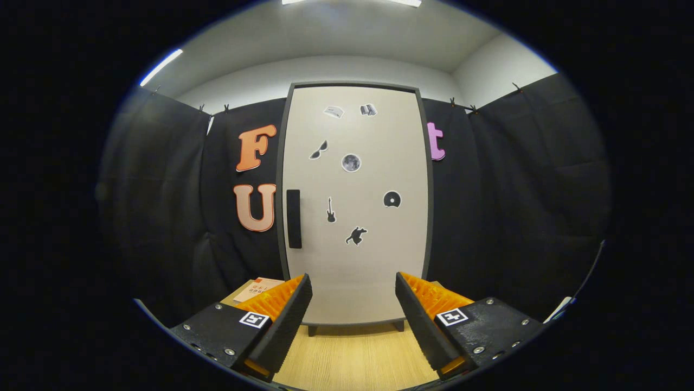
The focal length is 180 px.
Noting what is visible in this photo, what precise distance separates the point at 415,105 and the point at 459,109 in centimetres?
106.7

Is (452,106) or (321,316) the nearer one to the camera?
(321,316)

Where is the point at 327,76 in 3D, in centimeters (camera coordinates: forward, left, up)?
(125.0, 22.7, 135.7)

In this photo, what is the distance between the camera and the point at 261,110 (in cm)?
104.1

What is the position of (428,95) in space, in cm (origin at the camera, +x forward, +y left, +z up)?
(131.1, -74.7, 119.8)

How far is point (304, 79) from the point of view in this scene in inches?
48.24

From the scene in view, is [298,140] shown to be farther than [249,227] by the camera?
No

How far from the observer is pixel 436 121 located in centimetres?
114.0

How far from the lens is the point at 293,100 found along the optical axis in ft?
1.325

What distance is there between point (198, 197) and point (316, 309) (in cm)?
125.3

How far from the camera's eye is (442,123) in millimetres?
1133

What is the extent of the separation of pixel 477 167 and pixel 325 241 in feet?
3.874

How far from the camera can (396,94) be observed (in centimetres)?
43.1

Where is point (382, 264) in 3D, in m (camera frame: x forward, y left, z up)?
(0.427, -0.078, -0.183)

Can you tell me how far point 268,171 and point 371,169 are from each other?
33.15 inches

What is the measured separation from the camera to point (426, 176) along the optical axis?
0.433 m

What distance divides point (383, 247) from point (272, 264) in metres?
0.879

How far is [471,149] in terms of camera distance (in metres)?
1.018

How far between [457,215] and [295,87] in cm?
120.5

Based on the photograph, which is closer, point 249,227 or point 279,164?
point 279,164

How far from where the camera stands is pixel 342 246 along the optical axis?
418 mm
